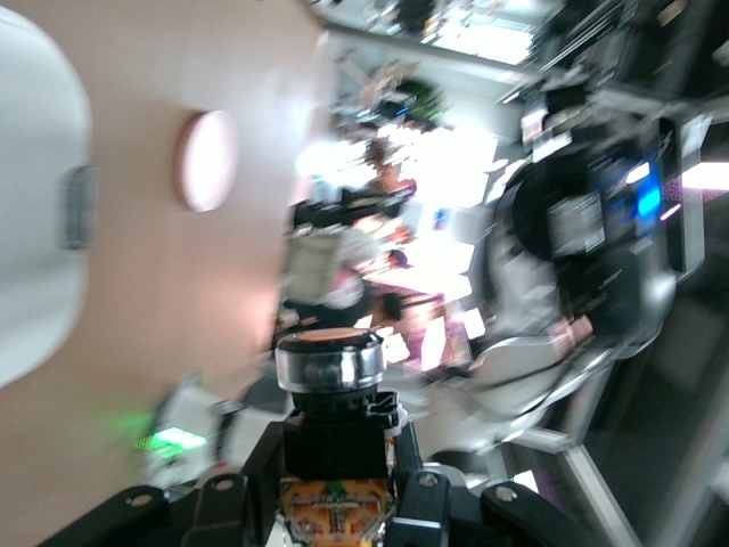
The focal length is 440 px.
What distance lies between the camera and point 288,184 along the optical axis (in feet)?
4.633

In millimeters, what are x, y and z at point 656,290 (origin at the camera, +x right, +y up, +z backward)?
(166, -7, -252)

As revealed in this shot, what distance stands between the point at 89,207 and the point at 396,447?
337 mm

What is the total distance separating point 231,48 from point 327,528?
89.7 cm

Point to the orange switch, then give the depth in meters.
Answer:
(330, 393), 0.140 meters

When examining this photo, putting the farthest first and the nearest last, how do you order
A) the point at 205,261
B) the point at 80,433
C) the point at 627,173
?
the point at 205,261 → the point at 80,433 → the point at 627,173

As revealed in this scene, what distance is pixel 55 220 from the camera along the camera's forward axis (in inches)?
12.74

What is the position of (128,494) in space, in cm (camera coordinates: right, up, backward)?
(-6.0, -5.4, -10.9)

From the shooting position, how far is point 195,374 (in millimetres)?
1039

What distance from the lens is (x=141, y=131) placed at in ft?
2.061

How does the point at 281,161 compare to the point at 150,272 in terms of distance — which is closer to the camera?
the point at 150,272

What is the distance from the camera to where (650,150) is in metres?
0.248

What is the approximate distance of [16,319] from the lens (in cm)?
30.9

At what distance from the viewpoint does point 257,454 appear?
5.35 inches

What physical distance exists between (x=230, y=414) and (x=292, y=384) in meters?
0.855

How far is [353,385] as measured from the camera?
0.462ft

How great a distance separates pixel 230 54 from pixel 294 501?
2.902ft

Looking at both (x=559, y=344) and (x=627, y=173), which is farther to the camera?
(x=559, y=344)
